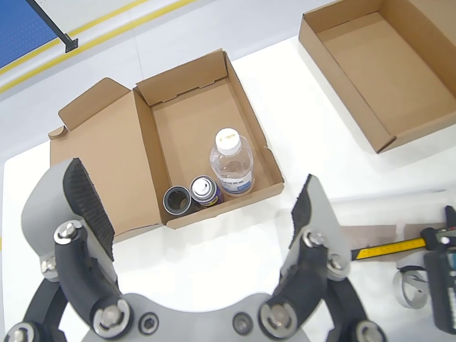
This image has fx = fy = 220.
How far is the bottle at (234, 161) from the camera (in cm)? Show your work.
Actual span ≈ 5.9 cm
Opposite edges: (210, 163), (253, 161)
Apparent span = √((253 − 210)² + (163 − 161)²) = 43 px
Distance from the camera = focal length × actual span ÷ apparent span = 220 × 5.9 ÷ 43 = 30.2 cm
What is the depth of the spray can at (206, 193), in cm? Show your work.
Actual span ≈ 5.3 cm
Opposite edges: (198, 176), (212, 205)
Apparent span = √((212 − 198)² + (205 − 176)²) = 32 px
Distance from the camera = focal length × actual span ÷ apparent span = 220 × 5.3 ÷ 32 = 36.4 cm
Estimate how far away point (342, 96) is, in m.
0.43
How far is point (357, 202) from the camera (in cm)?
38.1
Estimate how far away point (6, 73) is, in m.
2.16
